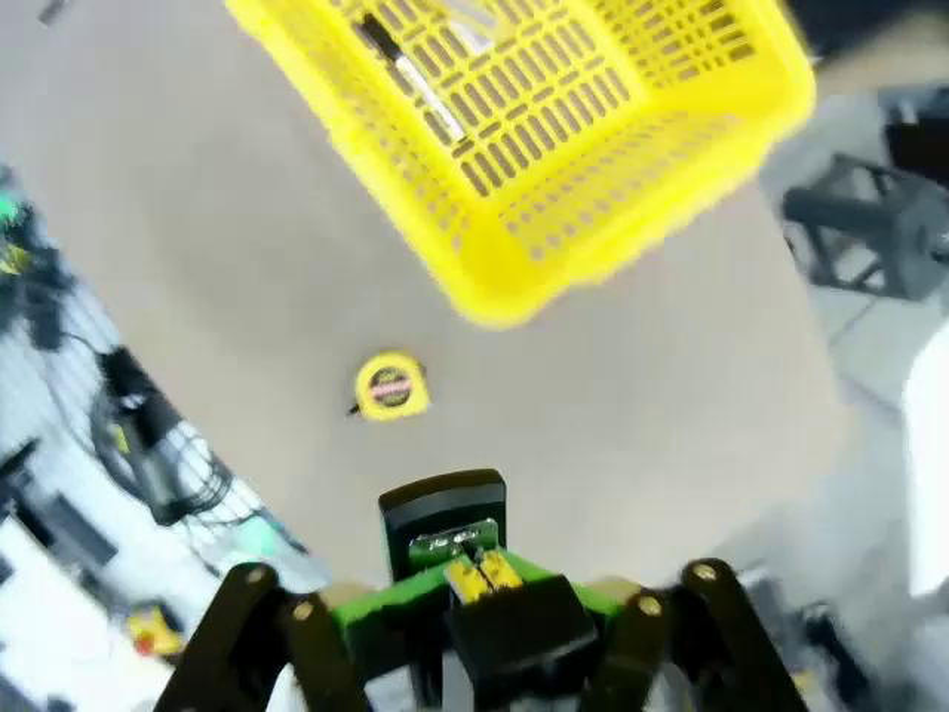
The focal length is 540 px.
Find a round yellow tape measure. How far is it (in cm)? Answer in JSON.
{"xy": [390, 378], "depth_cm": 47.1}
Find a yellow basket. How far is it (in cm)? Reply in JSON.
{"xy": [611, 117], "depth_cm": 41.8}
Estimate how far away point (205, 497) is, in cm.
68.6
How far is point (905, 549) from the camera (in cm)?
190.2
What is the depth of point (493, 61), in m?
0.398
